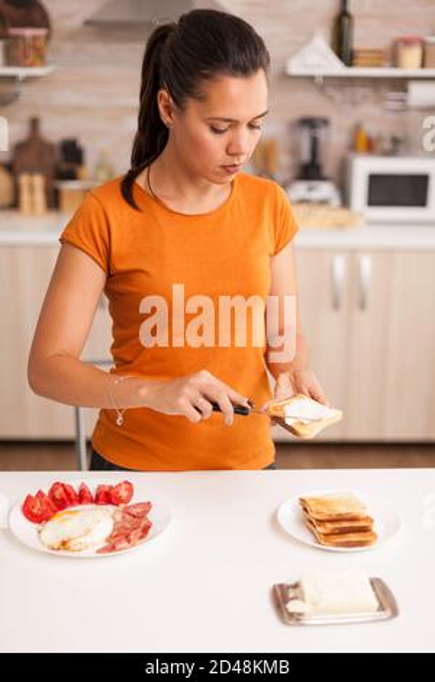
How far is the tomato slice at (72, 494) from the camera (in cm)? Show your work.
Edges: (68, 483), (73, 506)
Actual span ≈ 3.8 cm
Span in pixels = √((73 − 68)² + (506 − 483)²) = 24 px
Focal length ≈ 870 px
Distance from the camera = focal length × actual span / span in pixels = 870 × 3.8 / 24 = 137.8 cm
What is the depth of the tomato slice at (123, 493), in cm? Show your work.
Edges: (122, 481), (122, 505)
Actual span ≈ 4.0 cm
Span in pixels = 505 − 481 = 24 px
Distance from the camera = focal length × actual span / span in pixels = 870 × 4.0 / 24 = 145.0 cm
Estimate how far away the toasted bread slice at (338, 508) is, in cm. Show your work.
Edges: (301, 509), (365, 507)
Actual span ≈ 10.2 cm
Span in pixels = √((365 − 301)² + (509 − 507)²) = 64 px
Distance from the camera = focal length × actual span / span in pixels = 870 × 10.2 / 64 = 138.7 cm
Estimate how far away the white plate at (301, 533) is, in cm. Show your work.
Edges: (276, 521), (400, 521)
Actual span ≈ 19.9 cm
Span in pixels = 400 − 276 = 124 px
Distance from the camera = focal length × actual span / span in pixels = 870 × 19.9 / 124 = 139.6 cm
